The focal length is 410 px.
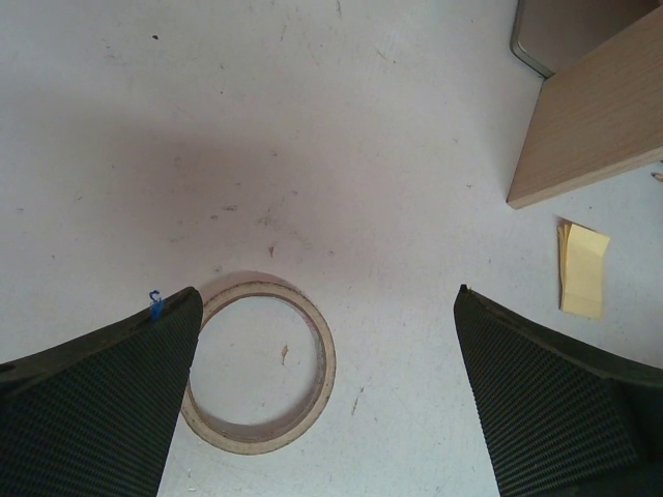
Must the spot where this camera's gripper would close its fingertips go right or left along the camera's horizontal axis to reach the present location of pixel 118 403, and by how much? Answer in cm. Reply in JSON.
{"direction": "left", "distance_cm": 4.6}

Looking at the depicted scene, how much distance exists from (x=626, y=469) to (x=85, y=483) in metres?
0.10

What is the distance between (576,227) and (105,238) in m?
0.36

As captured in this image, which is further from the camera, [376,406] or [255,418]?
[376,406]

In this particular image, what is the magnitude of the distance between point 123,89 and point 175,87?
0.095ft

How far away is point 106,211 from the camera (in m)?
0.22

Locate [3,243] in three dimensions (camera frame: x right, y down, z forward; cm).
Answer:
(-16.0, -0.2, 19.7)

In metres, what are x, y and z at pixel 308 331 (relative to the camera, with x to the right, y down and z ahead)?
(-0.014, 0.051, 0.249)

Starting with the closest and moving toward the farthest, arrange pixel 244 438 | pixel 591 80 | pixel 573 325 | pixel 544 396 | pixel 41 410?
pixel 41 410 < pixel 544 396 < pixel 244 438 < pixel 591 80 < pixel 573 325

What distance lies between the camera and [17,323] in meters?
0.19

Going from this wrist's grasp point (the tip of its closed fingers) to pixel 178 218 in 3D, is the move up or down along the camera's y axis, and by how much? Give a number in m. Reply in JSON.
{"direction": "up", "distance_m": 0.034}

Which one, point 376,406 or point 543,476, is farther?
point 376,406

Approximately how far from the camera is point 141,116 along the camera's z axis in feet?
0.77

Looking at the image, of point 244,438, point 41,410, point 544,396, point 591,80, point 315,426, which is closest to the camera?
point 41,410

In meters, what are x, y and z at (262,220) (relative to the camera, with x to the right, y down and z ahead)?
(-0.043, -0.017, 0.251)

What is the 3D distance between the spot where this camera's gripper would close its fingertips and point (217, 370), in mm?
108

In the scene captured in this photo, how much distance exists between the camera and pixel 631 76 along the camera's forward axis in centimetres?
28.1

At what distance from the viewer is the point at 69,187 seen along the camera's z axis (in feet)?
0.70

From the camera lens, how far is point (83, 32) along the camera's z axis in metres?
0.23

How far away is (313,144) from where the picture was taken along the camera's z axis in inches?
10.85

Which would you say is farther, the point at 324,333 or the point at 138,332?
the point at 324,333

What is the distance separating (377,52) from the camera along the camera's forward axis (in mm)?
314

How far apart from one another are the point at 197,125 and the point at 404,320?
0.600 feet

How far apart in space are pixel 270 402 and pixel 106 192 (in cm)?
14.8

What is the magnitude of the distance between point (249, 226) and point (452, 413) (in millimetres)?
186

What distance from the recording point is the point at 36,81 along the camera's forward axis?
216 mm

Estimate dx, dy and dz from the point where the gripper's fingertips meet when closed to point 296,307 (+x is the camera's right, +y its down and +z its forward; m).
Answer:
(-0.019, 0.017, 0.095)
